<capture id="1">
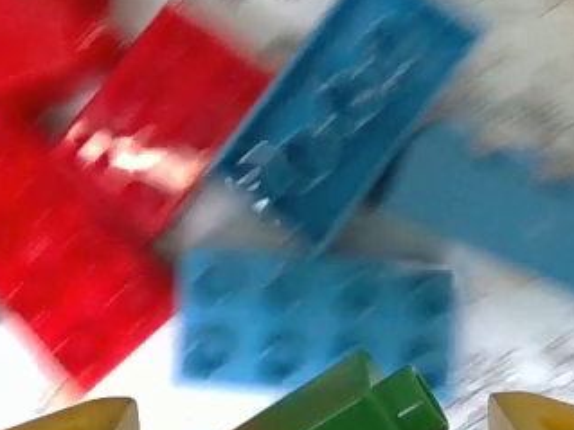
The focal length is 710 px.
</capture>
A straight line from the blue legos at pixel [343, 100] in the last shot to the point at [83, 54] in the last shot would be six centimetres long.
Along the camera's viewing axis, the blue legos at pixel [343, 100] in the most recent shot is sixteen centimetres out.
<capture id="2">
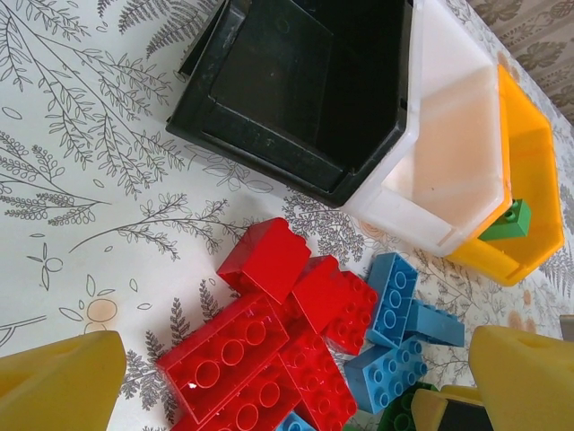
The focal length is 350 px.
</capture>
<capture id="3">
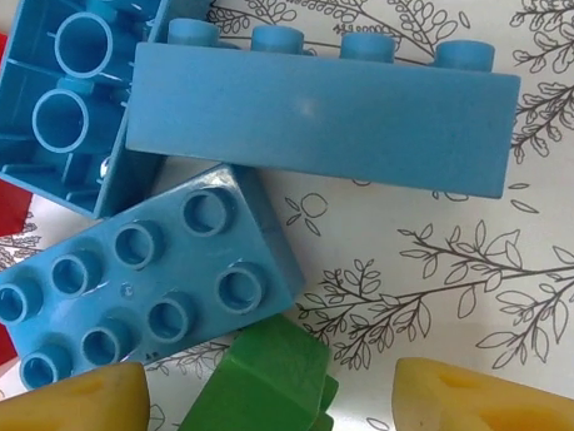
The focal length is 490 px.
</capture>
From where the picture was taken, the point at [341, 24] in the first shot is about sixteen centimetres away.
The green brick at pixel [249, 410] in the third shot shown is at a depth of nine centimetres.
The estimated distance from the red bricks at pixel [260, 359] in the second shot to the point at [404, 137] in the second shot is fifteen centimetres.
